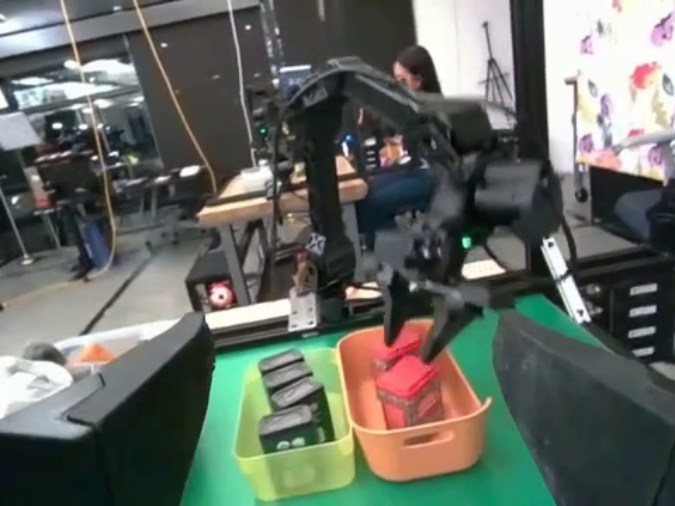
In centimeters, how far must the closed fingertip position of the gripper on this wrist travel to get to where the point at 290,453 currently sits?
39.3

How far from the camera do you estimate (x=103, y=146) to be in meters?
4.222

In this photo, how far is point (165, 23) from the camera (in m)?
3.689

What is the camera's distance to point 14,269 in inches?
189.99

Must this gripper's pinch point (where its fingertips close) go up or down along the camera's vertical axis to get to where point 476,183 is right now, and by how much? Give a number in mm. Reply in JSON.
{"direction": "up", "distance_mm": 89}

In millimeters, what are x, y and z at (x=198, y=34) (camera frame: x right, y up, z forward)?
(-1156, 1820, 3728)

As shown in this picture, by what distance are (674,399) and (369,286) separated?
2.594 ft

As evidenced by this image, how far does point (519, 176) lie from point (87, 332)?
11.019ft

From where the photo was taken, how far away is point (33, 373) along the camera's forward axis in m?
0.499

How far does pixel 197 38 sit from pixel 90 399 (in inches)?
167.43

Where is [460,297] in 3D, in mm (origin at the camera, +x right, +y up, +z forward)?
(118, -43, 449)

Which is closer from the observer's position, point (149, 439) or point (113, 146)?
point (149, 439)

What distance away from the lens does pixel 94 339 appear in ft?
1.950

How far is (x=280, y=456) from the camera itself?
45.3 cm

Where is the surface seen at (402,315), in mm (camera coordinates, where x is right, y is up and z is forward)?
(75, -73, 536)

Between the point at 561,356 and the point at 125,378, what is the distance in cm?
7.4

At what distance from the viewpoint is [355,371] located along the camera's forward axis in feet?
2.083

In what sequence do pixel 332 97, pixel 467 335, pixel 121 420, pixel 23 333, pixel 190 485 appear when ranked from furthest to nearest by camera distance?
pixel 23 333 > pixel 467 335 > pixel 332 97 > pixel 190 485 > pixel 121 420

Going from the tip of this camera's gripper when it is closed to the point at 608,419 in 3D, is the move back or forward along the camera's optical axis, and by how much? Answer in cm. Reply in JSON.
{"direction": "back", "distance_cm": 3.8}

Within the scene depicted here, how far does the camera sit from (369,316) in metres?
0.804

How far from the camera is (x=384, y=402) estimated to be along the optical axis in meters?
0.529

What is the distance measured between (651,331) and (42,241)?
551.1cm

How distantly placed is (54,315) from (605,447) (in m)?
4.199

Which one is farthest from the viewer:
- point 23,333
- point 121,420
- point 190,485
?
point 23,333

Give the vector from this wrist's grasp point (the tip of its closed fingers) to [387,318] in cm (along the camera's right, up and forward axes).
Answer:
(5.4, -5.7, 43.0)

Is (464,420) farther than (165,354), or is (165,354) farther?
(464,420)

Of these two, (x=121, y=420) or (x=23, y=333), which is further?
(x=23, y=333)
